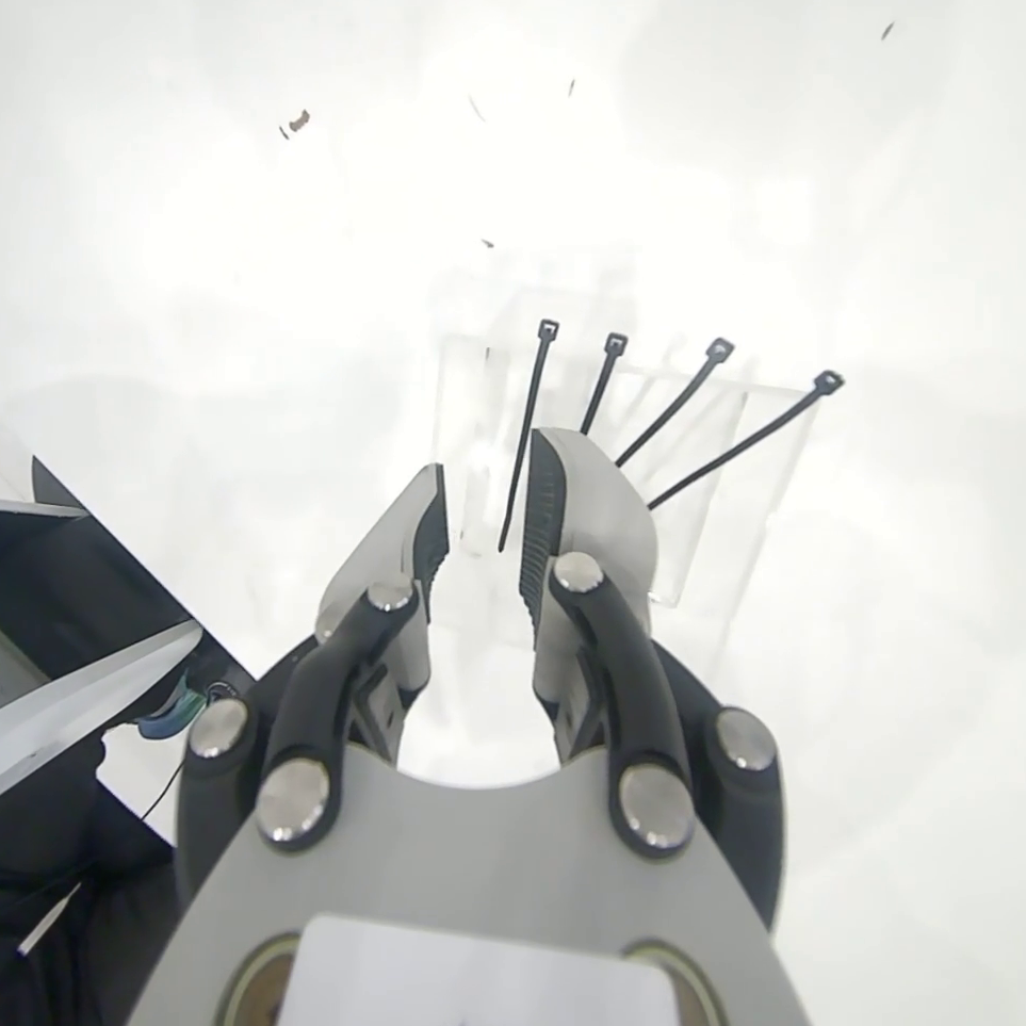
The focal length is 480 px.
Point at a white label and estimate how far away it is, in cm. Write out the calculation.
Pixel: (374, 991)
Endpoints: (288, 989), (672, 989)
Span in the image = 672 - 288 = 384 px
Physical span: about 3.4 cm
Distance from the camera = focal length * physical span / span in the image = 480 * 3.4 / 384 = 4.2 cm
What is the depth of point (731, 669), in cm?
17.8
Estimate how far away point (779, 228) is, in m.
0.136
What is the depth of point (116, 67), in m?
0.168
